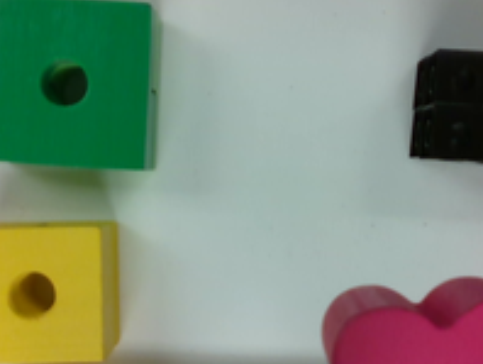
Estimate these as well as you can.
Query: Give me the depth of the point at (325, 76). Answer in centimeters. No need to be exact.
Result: 30
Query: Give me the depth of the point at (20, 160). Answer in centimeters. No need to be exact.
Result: 27
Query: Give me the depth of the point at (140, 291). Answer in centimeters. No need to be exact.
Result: 30
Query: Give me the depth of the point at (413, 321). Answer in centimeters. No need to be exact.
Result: 12
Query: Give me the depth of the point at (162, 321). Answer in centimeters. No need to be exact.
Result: 30
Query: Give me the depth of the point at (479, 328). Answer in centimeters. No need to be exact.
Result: 12
